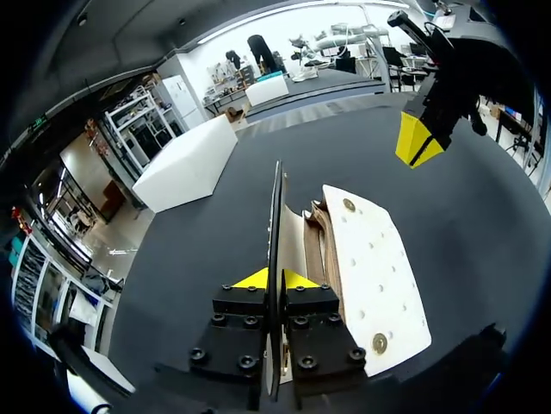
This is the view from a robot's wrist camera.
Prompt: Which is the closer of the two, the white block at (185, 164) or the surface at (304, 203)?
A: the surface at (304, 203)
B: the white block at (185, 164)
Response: A

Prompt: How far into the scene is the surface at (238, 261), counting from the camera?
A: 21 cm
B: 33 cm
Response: B

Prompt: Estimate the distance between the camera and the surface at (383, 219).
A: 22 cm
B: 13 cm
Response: A

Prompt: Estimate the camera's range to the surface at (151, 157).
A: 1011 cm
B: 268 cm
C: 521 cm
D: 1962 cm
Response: B

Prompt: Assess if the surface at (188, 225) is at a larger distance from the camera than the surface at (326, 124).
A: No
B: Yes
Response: A

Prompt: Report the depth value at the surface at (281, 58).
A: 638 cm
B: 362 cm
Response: B

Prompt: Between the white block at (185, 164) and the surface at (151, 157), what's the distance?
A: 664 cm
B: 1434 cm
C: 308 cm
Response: C

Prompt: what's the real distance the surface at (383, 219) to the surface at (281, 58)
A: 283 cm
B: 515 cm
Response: B

